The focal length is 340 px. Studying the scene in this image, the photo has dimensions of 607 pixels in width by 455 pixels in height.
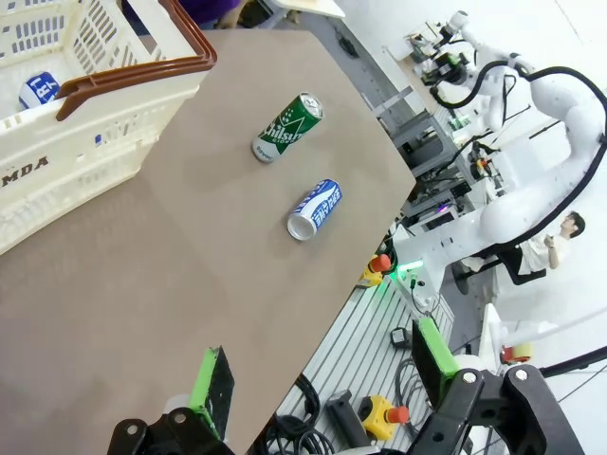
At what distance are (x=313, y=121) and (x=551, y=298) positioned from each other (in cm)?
284.0

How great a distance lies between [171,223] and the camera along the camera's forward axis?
0.402 metres

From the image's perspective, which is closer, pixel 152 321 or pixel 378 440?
pixel 152 321

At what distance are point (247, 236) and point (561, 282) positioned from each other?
2.933m

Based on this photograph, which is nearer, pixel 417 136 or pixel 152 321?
pixel 152 321

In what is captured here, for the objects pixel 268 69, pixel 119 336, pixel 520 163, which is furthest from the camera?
pixel 520 163

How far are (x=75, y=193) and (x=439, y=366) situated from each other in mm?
350

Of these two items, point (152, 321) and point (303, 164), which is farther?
point (303, 164)

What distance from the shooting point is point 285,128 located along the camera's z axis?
1.625 ft

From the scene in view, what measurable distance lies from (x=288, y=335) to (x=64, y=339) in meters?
0.298

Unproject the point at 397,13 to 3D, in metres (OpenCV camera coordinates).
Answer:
(0.883, -2.329, 2.825)

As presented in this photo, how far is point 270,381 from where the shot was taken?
0.426 m

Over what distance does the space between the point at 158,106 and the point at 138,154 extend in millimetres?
91

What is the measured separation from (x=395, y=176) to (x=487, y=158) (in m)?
1.678

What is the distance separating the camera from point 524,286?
2.688m

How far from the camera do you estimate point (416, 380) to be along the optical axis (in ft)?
2.781

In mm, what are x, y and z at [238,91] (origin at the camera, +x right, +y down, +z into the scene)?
(-129, -278, 569)

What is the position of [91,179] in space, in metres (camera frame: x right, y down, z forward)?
(-0.219, -0.066, 0.292)

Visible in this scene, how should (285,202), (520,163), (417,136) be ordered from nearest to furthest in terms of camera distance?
(285,202), (520,163), (417,136)

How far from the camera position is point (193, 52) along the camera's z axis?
261 mm

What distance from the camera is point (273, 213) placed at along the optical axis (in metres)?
0.532

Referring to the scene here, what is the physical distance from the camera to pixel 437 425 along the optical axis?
0.072 meters

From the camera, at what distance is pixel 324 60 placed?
0.872 m
